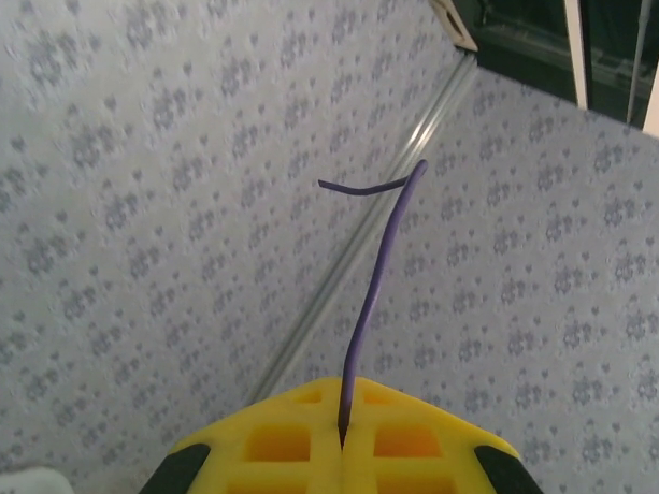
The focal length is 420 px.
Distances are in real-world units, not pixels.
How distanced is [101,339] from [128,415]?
202mm

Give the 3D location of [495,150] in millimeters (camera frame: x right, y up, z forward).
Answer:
(297, 173, 749)

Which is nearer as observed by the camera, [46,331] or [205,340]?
[46,331]

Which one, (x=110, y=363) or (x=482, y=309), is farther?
(x=482, y=309)

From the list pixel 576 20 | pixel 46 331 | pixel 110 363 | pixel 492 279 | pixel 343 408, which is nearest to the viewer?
pixel 343 408

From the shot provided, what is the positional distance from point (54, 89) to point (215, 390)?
64.3cm

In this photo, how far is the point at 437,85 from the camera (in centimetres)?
79.3

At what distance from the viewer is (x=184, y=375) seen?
0.75 meters

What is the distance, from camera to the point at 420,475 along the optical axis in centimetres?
5.8

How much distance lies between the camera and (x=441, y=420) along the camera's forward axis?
0.07m

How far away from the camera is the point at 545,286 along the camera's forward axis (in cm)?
68.7

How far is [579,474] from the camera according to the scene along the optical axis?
2.093 feet

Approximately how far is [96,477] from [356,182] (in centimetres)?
68.2

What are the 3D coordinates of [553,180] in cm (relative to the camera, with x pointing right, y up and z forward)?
(37.3, 11.0, 69.4)

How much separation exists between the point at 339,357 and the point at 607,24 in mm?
3704

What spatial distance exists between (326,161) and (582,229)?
425 millimetres

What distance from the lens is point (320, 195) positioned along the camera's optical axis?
0.73 m

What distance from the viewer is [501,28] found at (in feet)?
12.34

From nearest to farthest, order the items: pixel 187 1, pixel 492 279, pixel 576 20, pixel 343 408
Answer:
pixel 343 408 < pixel 187 1 < pixel 492 279 < pixel 576 20

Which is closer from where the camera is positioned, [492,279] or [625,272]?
[625,272]

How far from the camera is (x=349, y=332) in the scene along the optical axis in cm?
87.9

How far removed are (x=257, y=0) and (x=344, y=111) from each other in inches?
9.07

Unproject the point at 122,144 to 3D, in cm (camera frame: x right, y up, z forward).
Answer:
(-21.6, 10.7, 43.9)
